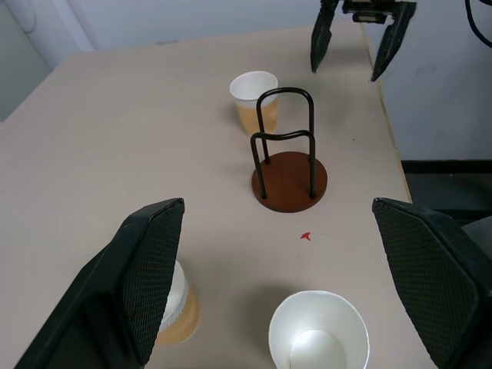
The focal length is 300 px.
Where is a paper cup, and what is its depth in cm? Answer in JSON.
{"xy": [318, 332], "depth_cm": 28.7}
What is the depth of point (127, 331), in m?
0.063
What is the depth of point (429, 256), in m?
0.072
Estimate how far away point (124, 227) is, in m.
0.075
